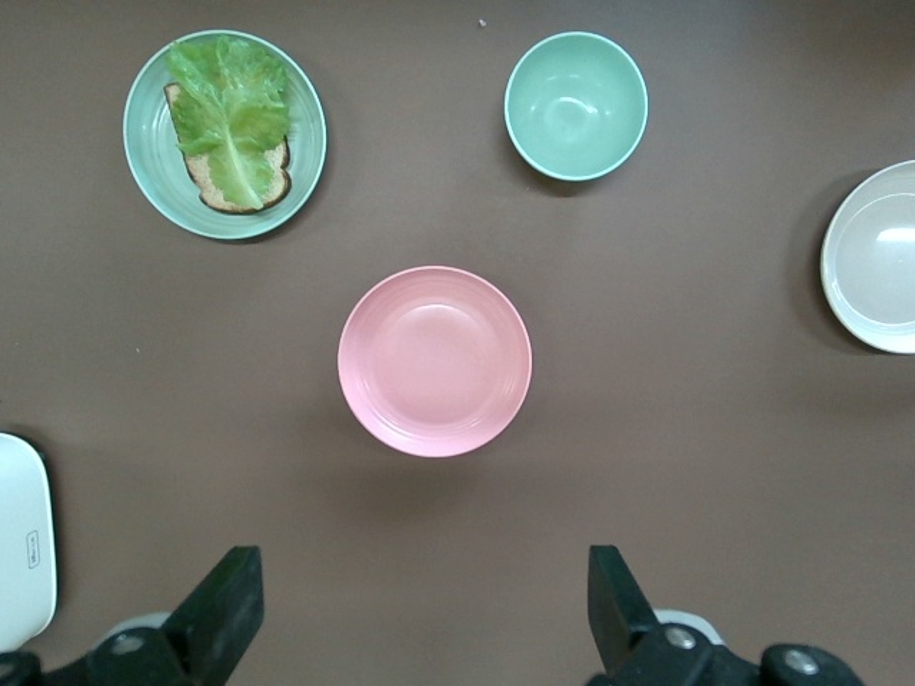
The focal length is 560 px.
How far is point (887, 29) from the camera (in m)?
0.56
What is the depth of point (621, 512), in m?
0.61
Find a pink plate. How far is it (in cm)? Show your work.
Location: (436, 362)
Edge pixels: (338, 361), (532, 361)
Span in pixels = 532 − 338 = 194 px
True span ≈ 20.0 cm
Depth = focal length × true span / span in pixels = 560 × 20.0 / 194 = 57.7 cm
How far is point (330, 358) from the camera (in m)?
0.59
